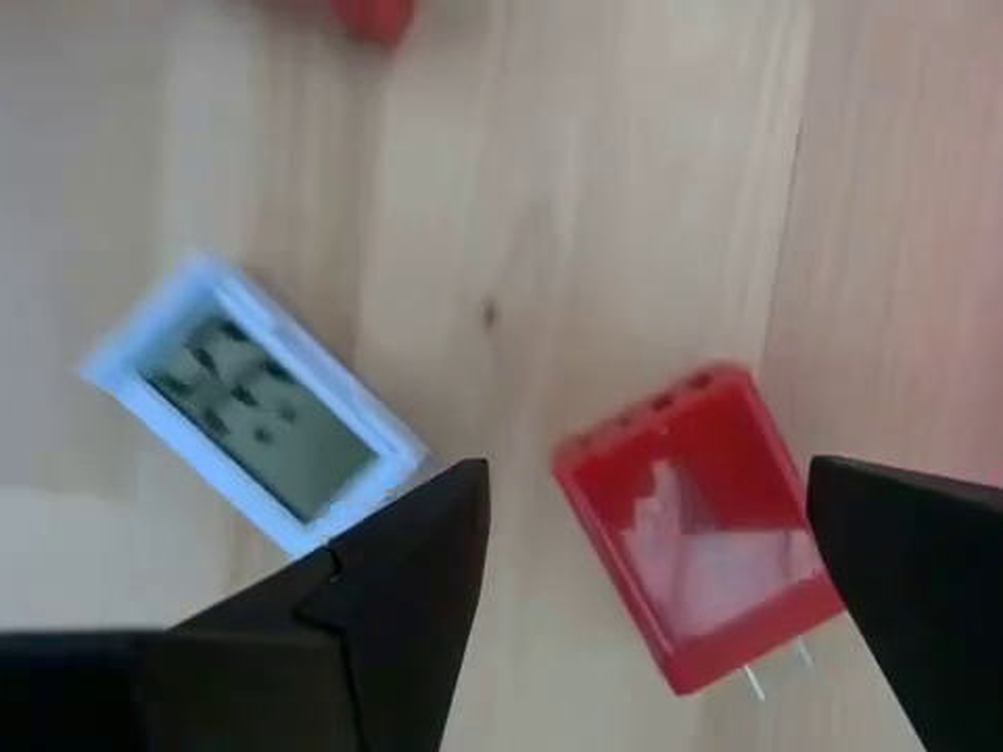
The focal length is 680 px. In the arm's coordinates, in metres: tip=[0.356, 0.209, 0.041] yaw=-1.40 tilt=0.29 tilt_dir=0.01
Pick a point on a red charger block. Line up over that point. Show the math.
Red charger block: at (678, 479)
Going straight down, the gripper lands at: (636, 446)
Error right in the image ≈ 0.010 m
Error up in the image ≈ -0.008 m
Image right, in the arm's axes = (cos(yaw), sin(yaw)) = (cos(-1.40), sin(-1.40)) = (0.170, -0.985)
Image up, in the arm's axes = (-sin(yaw), cos(yaw)) = (0.985, 0.170)
Move = error right × image right + error up × image up = 0.010 × (0.170, -0.985) + (-0.008) × (0.985, 0.170) = (-0.006, -0.011) m
New position = tip + move = (0.356, 0.209) + (-0.006, -0.011) = (0.350, 0.198) m
Length of the move = √((-0.006)² + (-0.011)²) = 0.013 m
Already lined up (within 0.02 m)? 0.013 < 0.02, so yes
